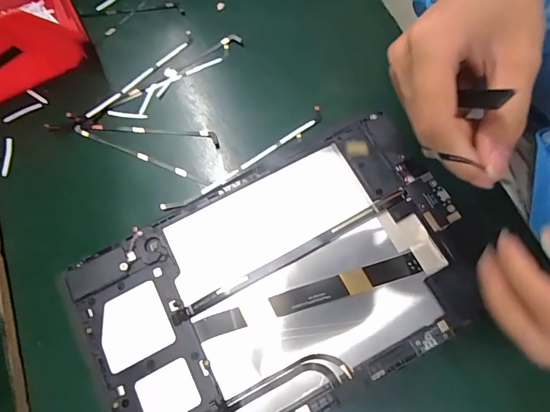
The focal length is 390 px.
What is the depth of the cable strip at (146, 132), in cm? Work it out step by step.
Endpoints: (91, 126), (219, 144)
Actual span ≈ 10.3 cm
Span in the image = √((219 − 91)² + (144 − 126)²) = 129 px
Depth = focal length × actual span / span in the image = 390 × 10.3 / 129 = 31.1 cm
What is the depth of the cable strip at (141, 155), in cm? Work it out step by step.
Endpoints: (74, 127), (208, 184)
Actual span ≈ 11.4 cm
Span in the image = √((208 − 74)² + (184 − 127)²) = 146 px
Depth = focal length × actual span / span in the image = 390 × 11.4 / 146 = 30.5 cm
